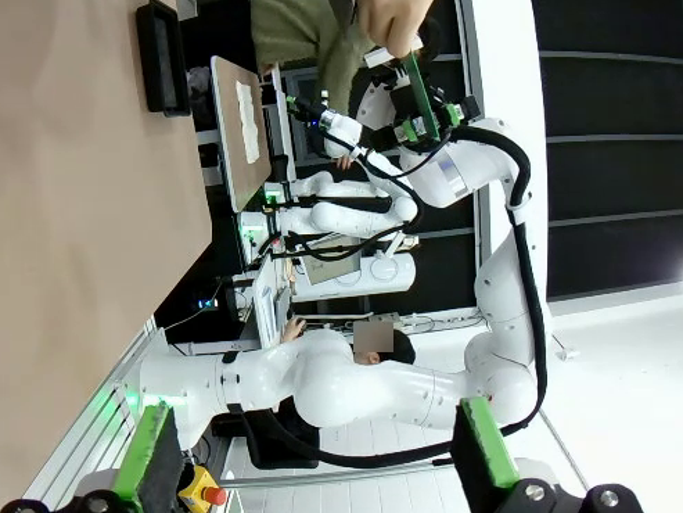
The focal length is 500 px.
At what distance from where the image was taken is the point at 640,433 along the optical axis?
3232 millimetres

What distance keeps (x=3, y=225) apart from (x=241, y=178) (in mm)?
1748

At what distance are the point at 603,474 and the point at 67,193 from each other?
363.6 centimetres

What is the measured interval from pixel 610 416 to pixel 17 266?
4169 mm

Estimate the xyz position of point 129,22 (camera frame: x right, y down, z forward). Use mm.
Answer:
(-296, -333, 615)

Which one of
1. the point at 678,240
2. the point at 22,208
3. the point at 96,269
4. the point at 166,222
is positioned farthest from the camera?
the point at 678,240

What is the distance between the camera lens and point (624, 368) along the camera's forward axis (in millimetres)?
4058

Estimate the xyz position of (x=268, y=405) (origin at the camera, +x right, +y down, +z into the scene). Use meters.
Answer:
(-0.131, 0.269, 0.873)

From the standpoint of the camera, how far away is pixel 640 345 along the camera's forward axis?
14.168 ft

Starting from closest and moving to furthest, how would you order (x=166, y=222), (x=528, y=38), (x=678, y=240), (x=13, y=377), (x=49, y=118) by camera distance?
(x=13, y=377), (x=49, y=118), (x=166, y=222), (x=528, y=38), (x=678, y=240)

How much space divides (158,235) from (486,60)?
4.359 metres

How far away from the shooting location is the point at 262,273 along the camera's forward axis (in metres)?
2.132

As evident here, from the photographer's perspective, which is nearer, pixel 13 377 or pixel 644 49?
pixel 13 377

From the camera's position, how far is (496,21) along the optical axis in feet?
13.834

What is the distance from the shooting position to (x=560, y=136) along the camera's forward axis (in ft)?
15.554

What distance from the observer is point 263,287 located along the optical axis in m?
2.175

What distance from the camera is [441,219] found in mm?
5000

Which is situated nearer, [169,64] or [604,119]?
[169,64]

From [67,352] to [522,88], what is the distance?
4.793 meters

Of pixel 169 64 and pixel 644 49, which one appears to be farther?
pixel 644 49

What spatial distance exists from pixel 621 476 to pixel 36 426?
3.652 m

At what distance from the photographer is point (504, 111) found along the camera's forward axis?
4476 mm

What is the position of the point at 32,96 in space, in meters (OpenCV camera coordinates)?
(-0.277, -0.147, 0.378)
